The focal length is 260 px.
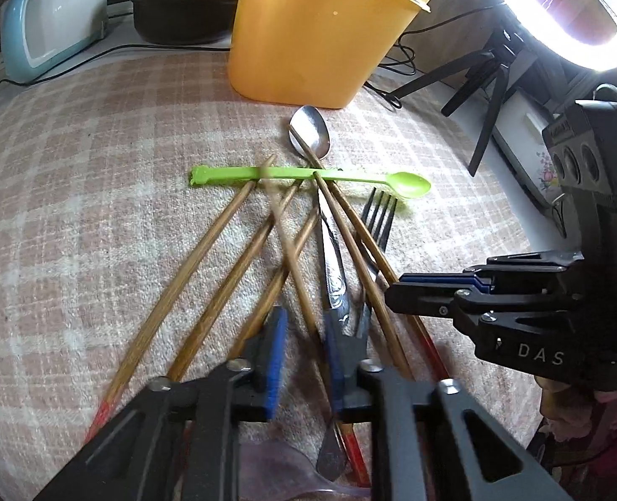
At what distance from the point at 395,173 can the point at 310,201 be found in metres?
0.079

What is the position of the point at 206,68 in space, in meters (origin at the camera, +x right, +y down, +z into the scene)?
(-0.097, -0.176, 0.189)

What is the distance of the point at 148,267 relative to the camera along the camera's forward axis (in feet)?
0.366

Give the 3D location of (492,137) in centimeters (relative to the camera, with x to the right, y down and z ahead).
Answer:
(41.0, -24.8, 42.3)

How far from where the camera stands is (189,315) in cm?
11.1

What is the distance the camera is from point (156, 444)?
4.1cm

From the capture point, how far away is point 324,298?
5.52 inches

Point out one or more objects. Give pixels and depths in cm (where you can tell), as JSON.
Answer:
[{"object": "checked tablecloth", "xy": [92, 220], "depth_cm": 10.6}, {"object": "steel spoon", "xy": [311, 130], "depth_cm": 18.2}, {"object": "ring light", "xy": [571, 31]}, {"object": "yellow container", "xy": [315, 48], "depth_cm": 14.6}]

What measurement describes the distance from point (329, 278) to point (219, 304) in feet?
0.198

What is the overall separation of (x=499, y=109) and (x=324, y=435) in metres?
0.366

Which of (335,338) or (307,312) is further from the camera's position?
(307,312)

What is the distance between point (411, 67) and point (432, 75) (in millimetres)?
265

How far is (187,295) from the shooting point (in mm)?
114

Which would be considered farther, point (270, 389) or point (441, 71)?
point (441, 71)

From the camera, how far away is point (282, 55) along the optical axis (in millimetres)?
148

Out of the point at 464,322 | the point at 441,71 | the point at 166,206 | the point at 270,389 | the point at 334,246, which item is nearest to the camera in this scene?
the point at 270,389

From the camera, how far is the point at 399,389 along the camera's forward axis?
0.066m

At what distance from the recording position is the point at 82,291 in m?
0.092
